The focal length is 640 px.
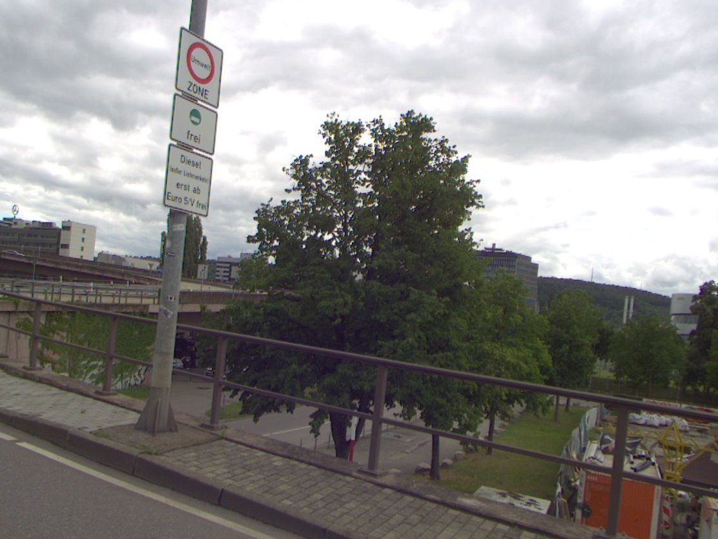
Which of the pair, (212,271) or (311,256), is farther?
(212,271)

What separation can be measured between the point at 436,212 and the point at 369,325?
158 inches

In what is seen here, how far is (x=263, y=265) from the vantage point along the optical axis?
20243mm

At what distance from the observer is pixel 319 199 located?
77.0 feet

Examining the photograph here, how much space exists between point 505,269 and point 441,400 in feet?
58.9

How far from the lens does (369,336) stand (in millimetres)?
19705

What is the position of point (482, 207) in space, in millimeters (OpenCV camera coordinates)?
(4019, -1945, 21471)

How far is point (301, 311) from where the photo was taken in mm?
23122

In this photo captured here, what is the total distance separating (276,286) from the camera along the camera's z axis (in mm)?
19733

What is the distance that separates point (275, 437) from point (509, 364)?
52.5ft

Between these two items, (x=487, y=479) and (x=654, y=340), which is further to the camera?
(x=654, y=340)

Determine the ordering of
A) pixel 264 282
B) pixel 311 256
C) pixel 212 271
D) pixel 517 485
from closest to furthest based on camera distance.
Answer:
pixel 264 282
pixel 311 256
pixel 517 485
pixel 212 271

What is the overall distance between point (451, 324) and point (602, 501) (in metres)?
7.64

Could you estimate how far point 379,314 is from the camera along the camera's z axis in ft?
60.7

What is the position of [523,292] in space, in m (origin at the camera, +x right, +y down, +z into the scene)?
(9.05, 1.26, 35.79)

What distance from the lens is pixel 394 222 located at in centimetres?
2162

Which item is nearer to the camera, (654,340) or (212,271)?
(654,340)

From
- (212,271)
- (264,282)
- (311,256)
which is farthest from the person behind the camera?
(212,271)

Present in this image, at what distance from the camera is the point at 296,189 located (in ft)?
72.1

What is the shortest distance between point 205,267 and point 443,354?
57.0 meters

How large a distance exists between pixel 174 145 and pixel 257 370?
1456 cm

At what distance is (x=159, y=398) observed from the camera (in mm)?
42536

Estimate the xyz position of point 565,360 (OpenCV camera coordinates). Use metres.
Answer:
(16.92, 7.22, 53.28)
